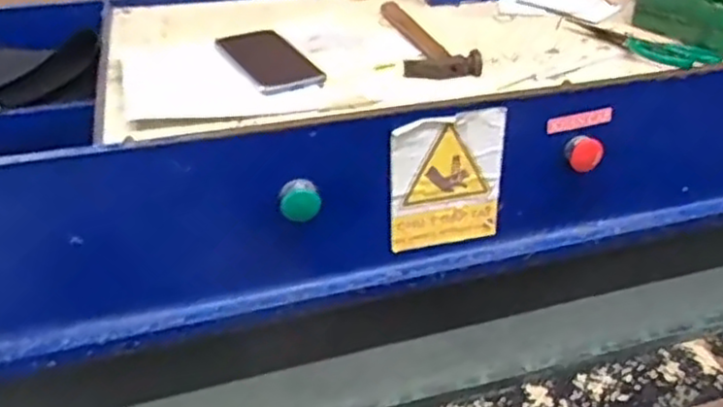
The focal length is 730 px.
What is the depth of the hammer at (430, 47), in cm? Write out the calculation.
Edge pixels: (380, 12), (482, 71)
Physical size parallel to the image plane ≈ 14.9 cm
Size in the image = √((482 − 380)² + (71 − 12)²) = 118 px
Distance = focal length × physical size / size in the image = 730 × 14.9 / 118 = 92.2 cm
